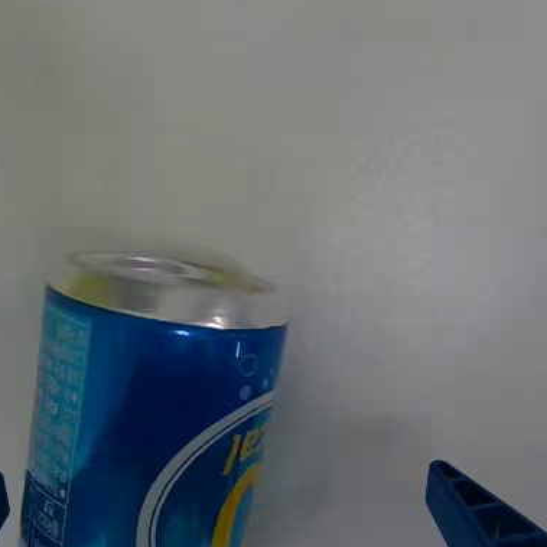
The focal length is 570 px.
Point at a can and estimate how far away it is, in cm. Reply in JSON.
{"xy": [152, 413], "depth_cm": 10.4}
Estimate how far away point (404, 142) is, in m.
0.140
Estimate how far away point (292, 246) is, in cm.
14.7
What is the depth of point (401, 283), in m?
0.146
